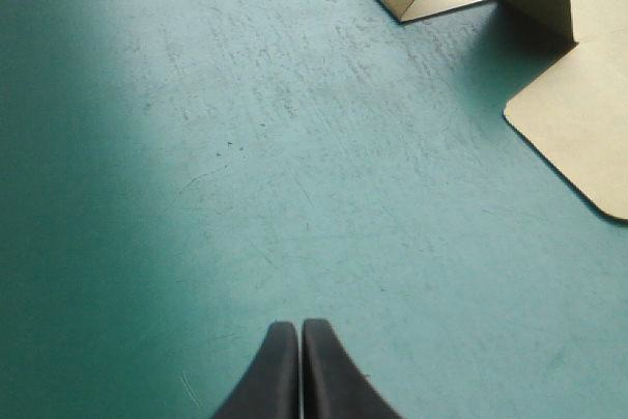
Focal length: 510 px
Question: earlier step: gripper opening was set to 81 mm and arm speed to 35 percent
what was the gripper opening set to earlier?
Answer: 81 mm

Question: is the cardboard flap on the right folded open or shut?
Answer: folded open

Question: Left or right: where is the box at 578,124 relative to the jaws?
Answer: right

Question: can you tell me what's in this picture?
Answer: a scuffed green surface with part of a tan cardboard piece at the top right and two dark gripper fingers at the bottom.

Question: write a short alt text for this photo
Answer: dark gripper fingers over a worn green surface, with tan cardboard in the upper right corner.

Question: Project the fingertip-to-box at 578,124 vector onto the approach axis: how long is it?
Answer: 270 millimeters

